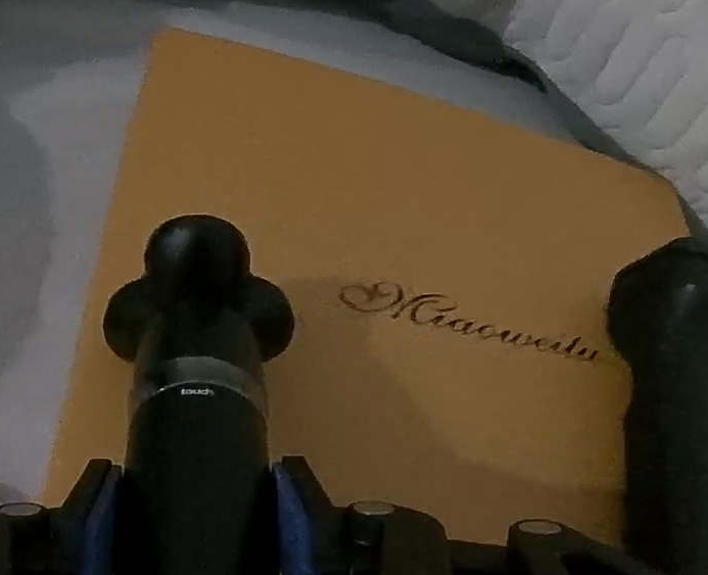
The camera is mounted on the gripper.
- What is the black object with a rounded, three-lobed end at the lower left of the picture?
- A black handheld device with a rounded, three-lobed head
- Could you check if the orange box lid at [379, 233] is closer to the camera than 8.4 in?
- no
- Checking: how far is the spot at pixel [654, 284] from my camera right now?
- 10.8 in
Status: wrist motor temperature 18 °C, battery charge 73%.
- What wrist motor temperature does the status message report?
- The wrist motor temperature is reported as 18 °C.
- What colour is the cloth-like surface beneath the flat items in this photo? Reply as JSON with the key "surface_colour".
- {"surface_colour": "grey"}
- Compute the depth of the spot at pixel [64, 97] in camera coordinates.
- 12.7 in
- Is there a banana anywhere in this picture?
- No, there is no banana in the picture.
